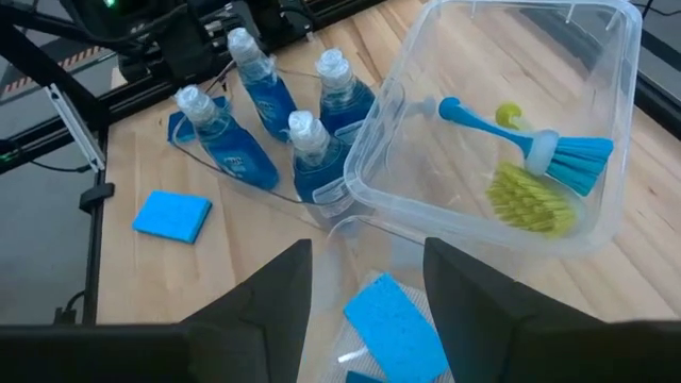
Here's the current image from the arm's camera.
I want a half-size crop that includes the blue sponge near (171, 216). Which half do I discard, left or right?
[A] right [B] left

[A] right

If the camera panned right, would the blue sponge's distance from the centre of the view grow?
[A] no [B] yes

[B] yes

